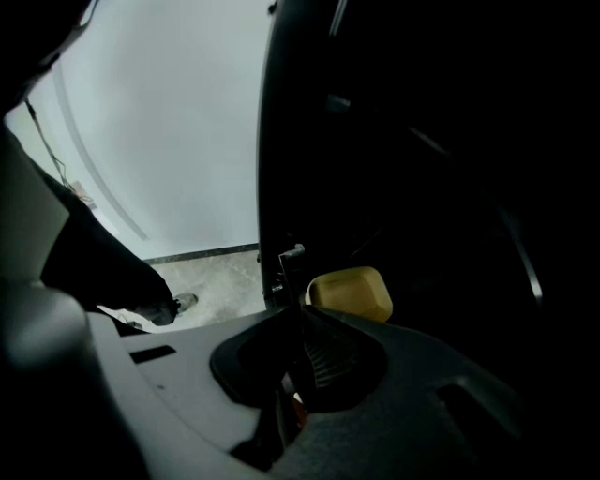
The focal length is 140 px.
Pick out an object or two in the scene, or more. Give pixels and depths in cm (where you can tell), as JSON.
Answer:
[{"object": "grey floor", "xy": [217, 277], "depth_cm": 80.7}, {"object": "yellow container", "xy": [349, 292]}, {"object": "dark fridge", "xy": [423, 141]}, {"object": "shoe", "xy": [183, 303], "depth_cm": 62.8}]

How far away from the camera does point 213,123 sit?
0.970 feet

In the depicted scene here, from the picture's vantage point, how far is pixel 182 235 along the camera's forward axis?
0.617m

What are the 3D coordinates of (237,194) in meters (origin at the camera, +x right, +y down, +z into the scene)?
(-0.258, -0.179, 0.539)

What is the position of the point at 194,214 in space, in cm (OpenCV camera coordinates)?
(-47.3, -10.7, 54.0)

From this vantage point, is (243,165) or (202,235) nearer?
(243,165)

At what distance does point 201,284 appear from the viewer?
75.5cm

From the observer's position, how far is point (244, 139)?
367mm

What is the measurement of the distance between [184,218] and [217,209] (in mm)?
170

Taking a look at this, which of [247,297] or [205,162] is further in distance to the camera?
[247,297]

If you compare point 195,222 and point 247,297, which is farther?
point 247,297

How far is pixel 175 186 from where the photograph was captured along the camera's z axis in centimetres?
40.2

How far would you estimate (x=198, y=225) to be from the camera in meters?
0.602

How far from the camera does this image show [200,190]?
0.461 meters

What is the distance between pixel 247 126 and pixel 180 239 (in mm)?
665

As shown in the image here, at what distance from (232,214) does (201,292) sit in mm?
543

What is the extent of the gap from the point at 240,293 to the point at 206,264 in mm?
305

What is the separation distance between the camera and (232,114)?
11.63 inches
